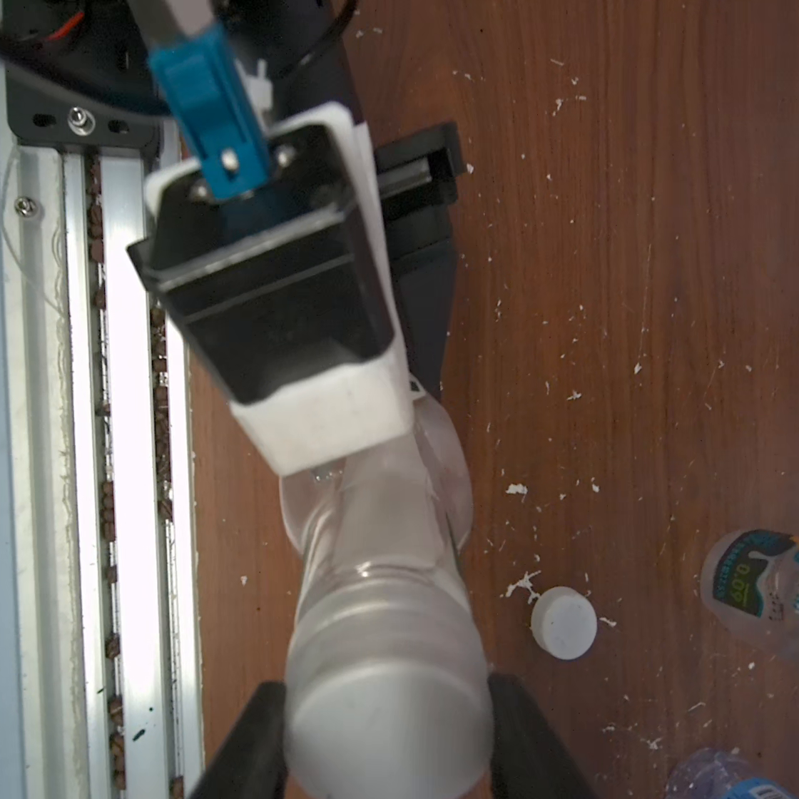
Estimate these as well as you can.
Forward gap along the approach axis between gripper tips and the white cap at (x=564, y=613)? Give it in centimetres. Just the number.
16.8

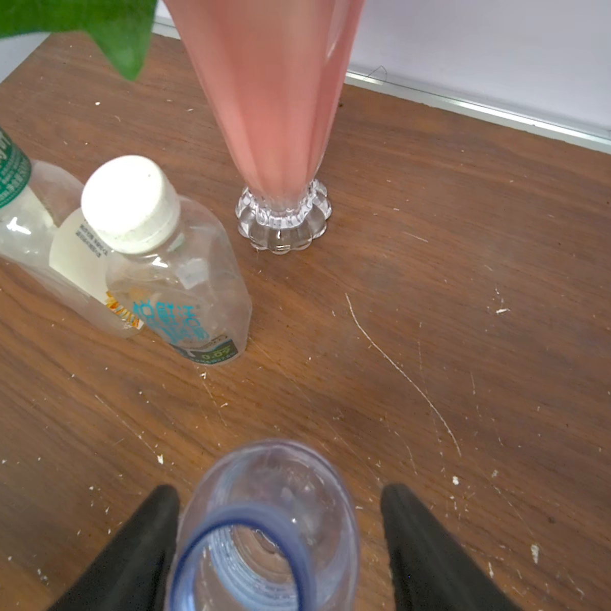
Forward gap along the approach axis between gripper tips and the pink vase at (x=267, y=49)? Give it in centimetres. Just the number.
12.8

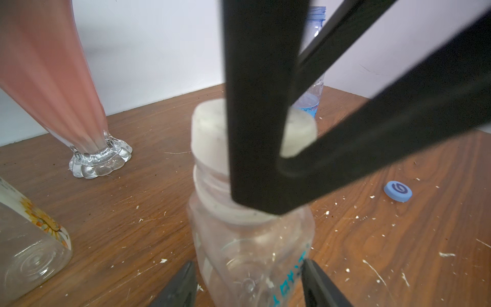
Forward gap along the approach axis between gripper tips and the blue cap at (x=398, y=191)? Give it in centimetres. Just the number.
14.9

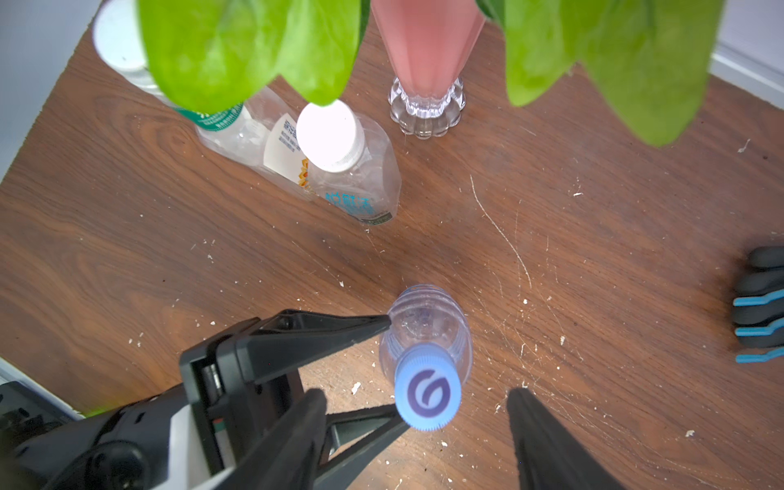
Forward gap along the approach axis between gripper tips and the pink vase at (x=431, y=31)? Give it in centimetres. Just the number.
15.5

